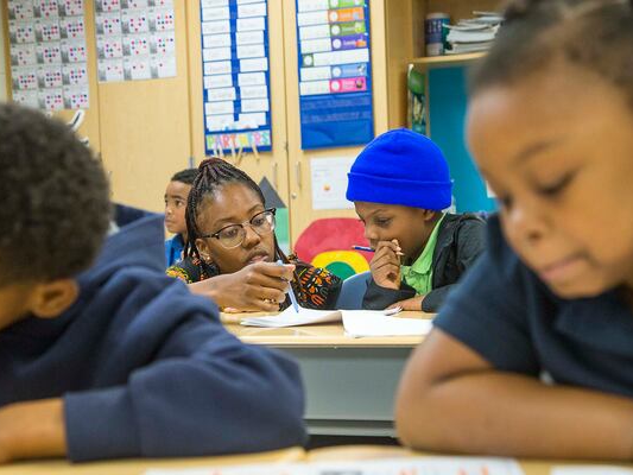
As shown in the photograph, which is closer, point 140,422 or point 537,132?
point 537,132

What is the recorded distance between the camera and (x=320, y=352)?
1.87 m

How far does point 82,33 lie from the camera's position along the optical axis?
438 cm

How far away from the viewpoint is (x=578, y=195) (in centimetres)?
64

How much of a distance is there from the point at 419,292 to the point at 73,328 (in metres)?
1.75

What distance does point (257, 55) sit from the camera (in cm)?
407

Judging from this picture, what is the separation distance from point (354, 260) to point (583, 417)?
3.24 metres

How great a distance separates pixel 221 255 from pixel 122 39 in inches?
85.2

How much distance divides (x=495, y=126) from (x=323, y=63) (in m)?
3.38

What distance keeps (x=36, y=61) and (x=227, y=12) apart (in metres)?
1.16

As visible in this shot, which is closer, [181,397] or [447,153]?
[181,397]

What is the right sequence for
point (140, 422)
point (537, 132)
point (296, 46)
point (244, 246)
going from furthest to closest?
point (296, 46) → point (244, 246) → point (140, 422) → point (537, 132)

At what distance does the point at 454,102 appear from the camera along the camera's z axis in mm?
4289

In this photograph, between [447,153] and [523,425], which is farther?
[447,153]

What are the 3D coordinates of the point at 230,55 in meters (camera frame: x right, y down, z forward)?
(-0.42, -0.90, 4.10)

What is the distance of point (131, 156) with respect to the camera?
431 cm

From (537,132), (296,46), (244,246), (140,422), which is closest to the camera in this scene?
(537,132)

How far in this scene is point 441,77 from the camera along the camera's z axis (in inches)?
170

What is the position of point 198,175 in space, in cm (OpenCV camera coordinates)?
(-39, -21, 279)

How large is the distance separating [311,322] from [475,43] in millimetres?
2322

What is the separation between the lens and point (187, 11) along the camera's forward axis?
4184 millimetres

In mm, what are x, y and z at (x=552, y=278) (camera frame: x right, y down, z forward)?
(194, 34, 683)

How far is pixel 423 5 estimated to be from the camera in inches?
169
